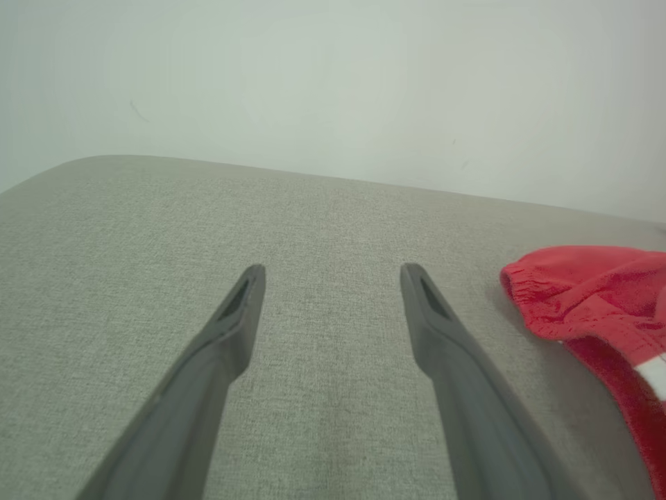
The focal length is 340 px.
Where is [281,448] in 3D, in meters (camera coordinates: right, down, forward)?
(-0.026, 0.098, 0.160)

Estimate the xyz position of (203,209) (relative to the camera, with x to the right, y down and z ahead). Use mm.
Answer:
(-124, -39, 321)

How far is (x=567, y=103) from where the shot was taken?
0.57 m

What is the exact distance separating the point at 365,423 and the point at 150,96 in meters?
0.60

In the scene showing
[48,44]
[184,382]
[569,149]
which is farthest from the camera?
[569,149]

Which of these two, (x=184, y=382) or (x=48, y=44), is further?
(x=48, y=44)

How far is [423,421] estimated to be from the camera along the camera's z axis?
0.18m

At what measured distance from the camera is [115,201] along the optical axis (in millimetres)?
321

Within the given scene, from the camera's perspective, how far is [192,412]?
0.202 ft

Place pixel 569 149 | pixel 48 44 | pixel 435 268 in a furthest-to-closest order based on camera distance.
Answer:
1. pixel 569 149
2. pixel 48 44
3. pixel 435 268

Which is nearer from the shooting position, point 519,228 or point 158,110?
point 519,228

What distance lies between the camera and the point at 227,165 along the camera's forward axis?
452mm

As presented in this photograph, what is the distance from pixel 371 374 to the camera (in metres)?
0.19

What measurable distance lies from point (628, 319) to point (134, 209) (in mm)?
393

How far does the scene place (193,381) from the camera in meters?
0.07

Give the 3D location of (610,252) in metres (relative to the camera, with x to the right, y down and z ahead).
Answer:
(0.220, 0.002, 0.261)

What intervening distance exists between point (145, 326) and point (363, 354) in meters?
0.14

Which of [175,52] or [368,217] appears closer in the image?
[368,217]

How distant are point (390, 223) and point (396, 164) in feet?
1.01

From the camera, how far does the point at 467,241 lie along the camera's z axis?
1.080ft

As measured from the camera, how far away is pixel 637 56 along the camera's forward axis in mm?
531

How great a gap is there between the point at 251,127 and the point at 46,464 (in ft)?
1.76

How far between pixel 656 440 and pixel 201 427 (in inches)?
9.46
